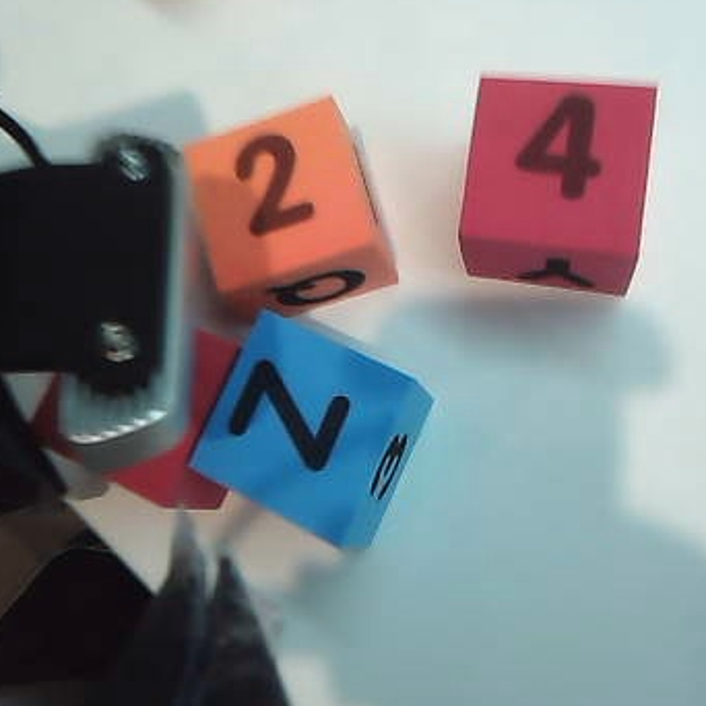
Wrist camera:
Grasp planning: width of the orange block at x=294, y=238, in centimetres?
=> 5 centimetres
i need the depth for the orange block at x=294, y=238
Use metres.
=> 0.28 metres
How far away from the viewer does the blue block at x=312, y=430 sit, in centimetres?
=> 26 centimetres
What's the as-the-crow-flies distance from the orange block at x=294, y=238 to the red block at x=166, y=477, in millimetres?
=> 79 millimetres
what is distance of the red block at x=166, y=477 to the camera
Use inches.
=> 11 inches
